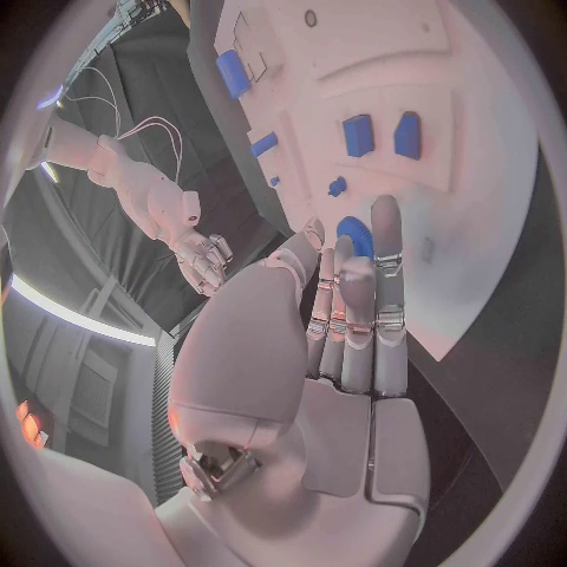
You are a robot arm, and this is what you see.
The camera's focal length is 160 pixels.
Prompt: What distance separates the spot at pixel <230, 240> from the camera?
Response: Approx. 123.5 centimeters.

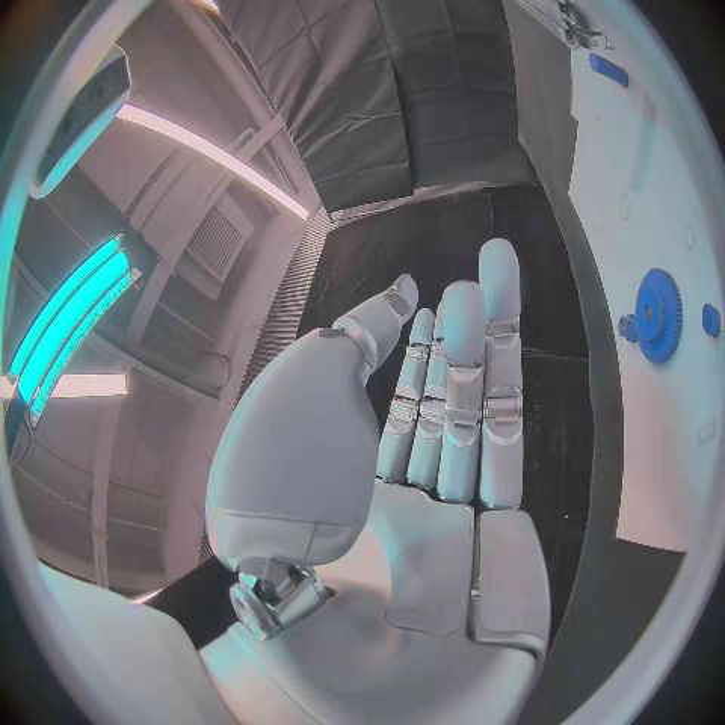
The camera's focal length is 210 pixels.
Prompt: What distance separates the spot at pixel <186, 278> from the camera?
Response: Approx. 119.4 centimeters.

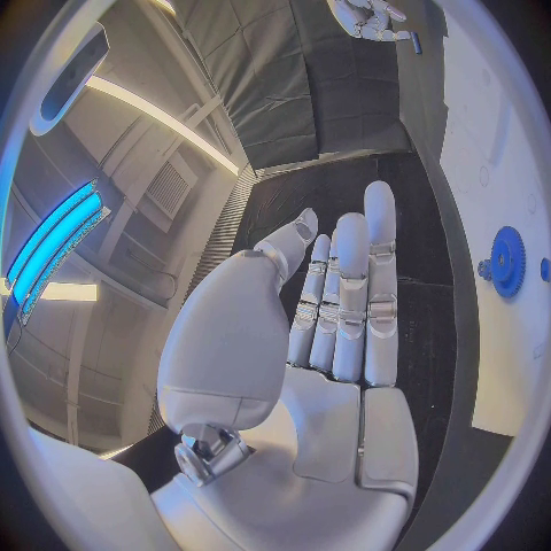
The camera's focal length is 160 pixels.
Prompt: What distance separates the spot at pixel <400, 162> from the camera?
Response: Approx. 74.3 centimeters.

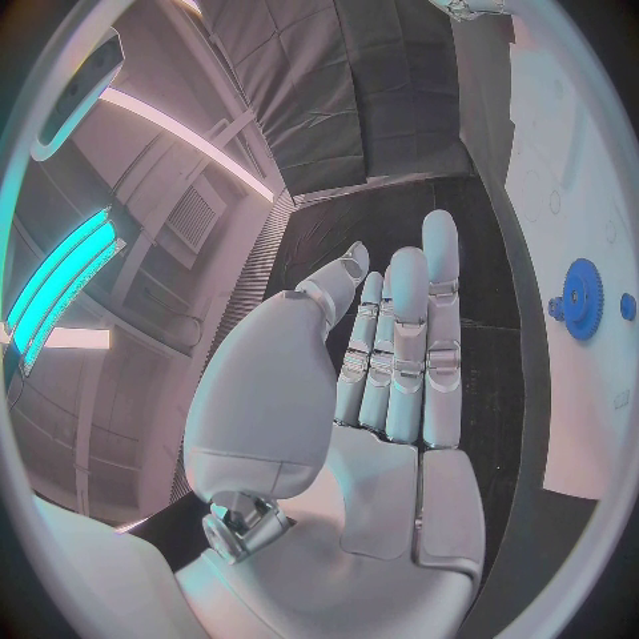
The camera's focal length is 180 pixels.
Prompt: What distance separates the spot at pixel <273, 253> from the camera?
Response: Approx. 129.1 centimeters.

